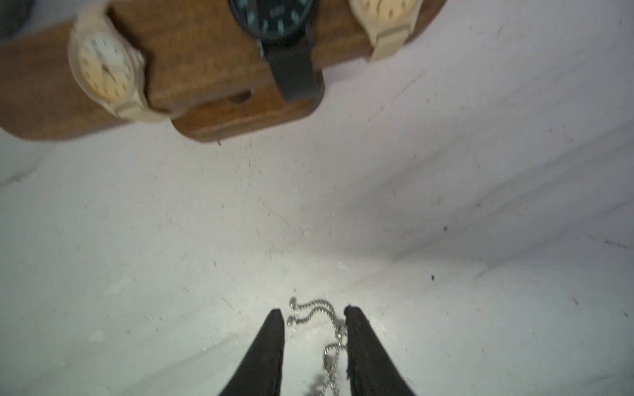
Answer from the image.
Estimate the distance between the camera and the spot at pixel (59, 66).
Approximately 118 mm
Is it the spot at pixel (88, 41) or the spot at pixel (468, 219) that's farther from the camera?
The spot at pixel (468, 219)
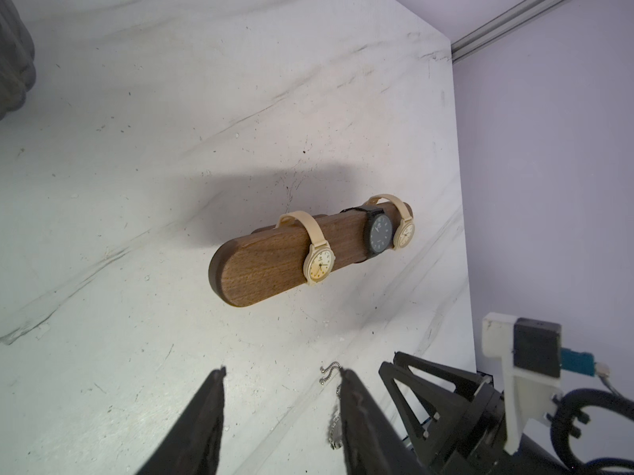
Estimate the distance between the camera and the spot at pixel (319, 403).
Approximately 344 mm
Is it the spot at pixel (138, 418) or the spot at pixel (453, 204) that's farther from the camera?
The spot at pixel (453, 204)
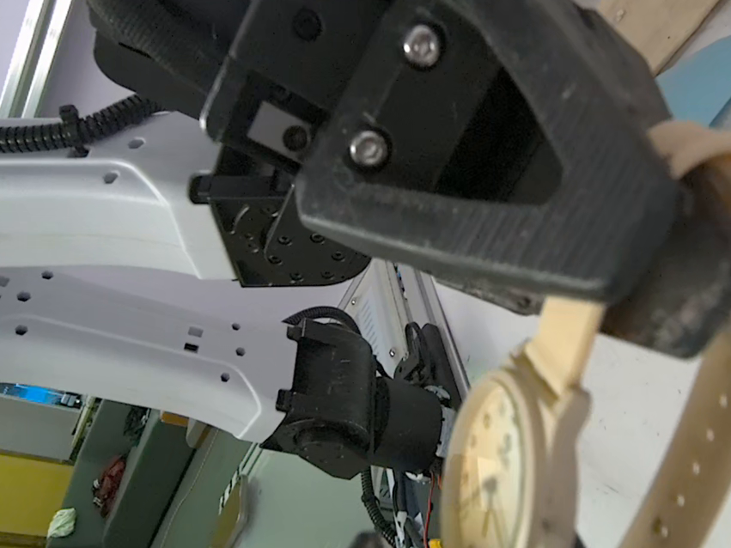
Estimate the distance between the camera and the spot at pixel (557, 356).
Approximately 76 mm
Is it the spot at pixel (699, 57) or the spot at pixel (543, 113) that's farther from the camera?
The spot at pixel (699, 57)
